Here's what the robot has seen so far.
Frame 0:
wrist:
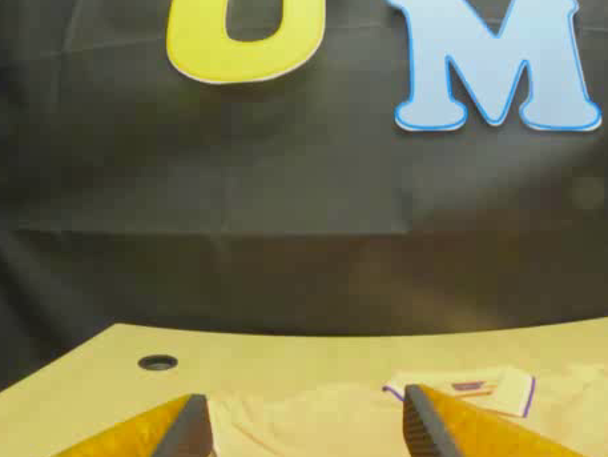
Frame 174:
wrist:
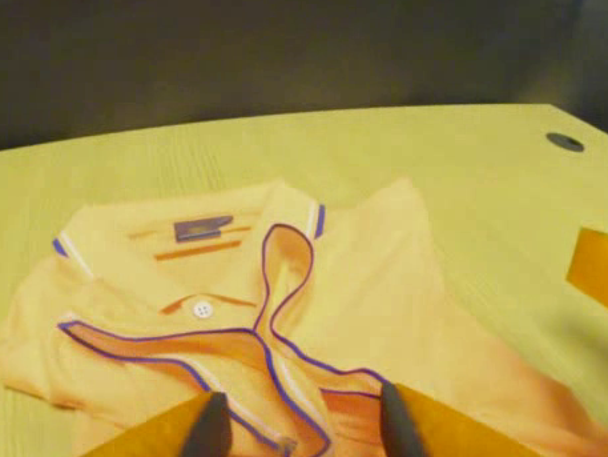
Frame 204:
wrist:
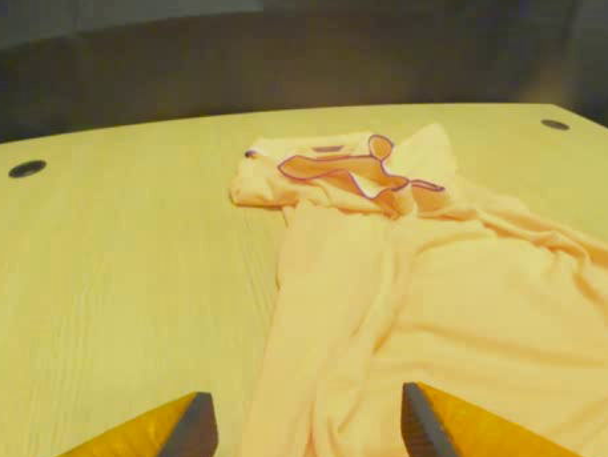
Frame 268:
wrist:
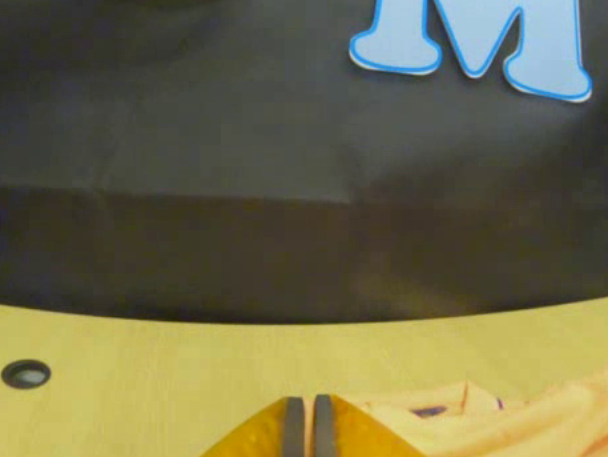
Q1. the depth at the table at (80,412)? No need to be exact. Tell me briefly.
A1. About 14in from the camera.

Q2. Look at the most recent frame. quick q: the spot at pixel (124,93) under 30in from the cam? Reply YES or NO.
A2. YES

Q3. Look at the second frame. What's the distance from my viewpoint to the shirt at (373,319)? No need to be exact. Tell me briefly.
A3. The depth is 9in.

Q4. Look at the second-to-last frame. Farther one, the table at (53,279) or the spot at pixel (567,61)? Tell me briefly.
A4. The spot at pixel (567,61) is deeper.

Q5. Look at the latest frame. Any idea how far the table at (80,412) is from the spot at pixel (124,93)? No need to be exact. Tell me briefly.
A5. Roughly 17in in a straight line.

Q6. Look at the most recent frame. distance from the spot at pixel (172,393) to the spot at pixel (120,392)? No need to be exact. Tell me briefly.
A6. 2in or so.

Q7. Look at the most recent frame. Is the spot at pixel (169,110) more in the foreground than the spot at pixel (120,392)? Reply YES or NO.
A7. NO

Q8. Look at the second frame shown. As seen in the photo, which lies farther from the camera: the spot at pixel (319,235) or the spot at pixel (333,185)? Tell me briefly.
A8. I think the spot at pixel (333,185).

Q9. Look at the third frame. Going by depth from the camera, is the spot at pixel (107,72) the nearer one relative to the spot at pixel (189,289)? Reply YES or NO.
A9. NO

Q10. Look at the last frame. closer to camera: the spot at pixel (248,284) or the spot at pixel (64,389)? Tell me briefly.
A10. the spot at pixel (64,389)

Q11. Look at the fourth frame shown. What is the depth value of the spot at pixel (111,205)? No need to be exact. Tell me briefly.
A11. That's 20in.

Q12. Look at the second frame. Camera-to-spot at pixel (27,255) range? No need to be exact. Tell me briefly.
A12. Approximately 10in.

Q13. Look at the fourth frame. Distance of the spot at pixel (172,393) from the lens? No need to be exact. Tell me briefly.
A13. Approximately 16in.

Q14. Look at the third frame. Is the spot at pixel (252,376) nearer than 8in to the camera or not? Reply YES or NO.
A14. NO

